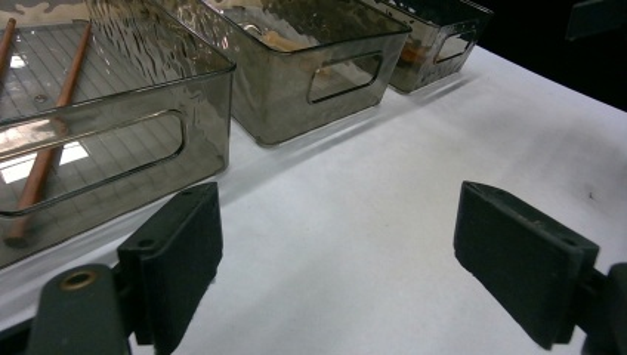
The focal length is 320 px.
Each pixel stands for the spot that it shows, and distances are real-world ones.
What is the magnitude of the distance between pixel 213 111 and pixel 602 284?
17.3 centimetres

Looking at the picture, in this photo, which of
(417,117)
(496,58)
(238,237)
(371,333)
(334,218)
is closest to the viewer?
(371,333)

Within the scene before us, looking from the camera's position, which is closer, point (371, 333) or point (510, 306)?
point (510, 306)

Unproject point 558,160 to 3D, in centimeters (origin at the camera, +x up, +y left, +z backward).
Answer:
(1.8, -25.0, -32.5)

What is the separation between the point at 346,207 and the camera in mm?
221

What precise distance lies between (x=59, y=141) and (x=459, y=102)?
373 mm

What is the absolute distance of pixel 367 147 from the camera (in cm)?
27.5

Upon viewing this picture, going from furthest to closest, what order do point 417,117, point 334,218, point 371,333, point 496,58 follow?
point 496,58
point 417,117
point 334,218
point 371,333

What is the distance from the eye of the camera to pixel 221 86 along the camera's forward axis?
0.171 metres

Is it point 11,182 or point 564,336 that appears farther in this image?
point 11,182

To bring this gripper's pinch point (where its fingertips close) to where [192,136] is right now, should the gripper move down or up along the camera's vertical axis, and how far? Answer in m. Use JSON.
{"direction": "up", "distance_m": 0.031}

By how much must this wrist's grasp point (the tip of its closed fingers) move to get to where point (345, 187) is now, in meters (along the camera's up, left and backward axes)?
(0.001, -0.014, -0.121)

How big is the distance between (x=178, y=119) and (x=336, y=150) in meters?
0.132

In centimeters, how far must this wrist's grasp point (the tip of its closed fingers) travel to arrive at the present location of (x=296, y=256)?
8.4

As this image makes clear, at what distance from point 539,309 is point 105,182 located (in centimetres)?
17.9

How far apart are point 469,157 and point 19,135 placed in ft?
1.016

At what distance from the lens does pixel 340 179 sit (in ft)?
0.786

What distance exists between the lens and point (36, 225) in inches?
5.73

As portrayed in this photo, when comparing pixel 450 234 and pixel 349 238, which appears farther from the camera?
pixel 450 234

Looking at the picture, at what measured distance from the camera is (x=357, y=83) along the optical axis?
0.345 meters

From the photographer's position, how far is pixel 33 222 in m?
0.144

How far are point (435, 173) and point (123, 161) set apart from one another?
0.232 metres

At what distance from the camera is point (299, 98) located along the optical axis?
0.231 m

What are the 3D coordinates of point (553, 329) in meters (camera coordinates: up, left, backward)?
(-0.032, -0.051, -0.068)

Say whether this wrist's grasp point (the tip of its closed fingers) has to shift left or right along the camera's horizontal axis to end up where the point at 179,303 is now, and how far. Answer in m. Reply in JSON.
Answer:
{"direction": "left", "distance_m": 0.040}

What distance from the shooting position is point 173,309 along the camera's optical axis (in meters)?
0.069

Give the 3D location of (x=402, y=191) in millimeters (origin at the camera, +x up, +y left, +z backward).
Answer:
(-10, -68, -244)
